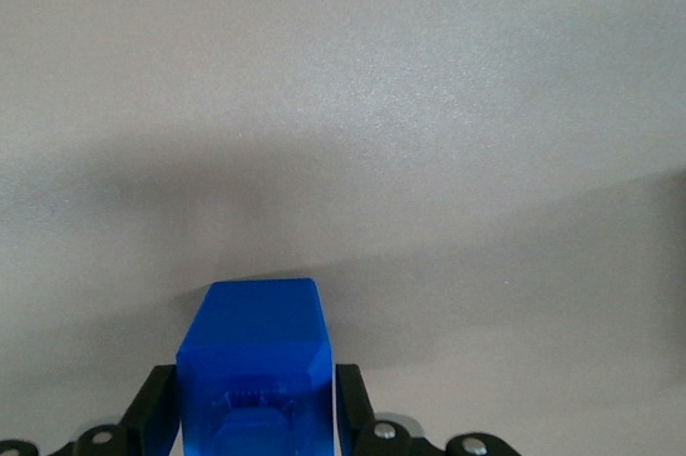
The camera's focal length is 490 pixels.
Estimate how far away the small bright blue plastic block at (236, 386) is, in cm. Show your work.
True size ~ 4.4 cm
Edges: (179, 389), (330, 383)
Apparent size = sqrt((330 - 179)**2 + (389 - 383)**2) = 151 px
Depth = focal length * true size / apparent size = 490 * 4.4 / 151 = 14.3 cm
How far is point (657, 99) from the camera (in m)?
0.20
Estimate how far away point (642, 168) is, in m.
0.20
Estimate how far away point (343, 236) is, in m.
0.21
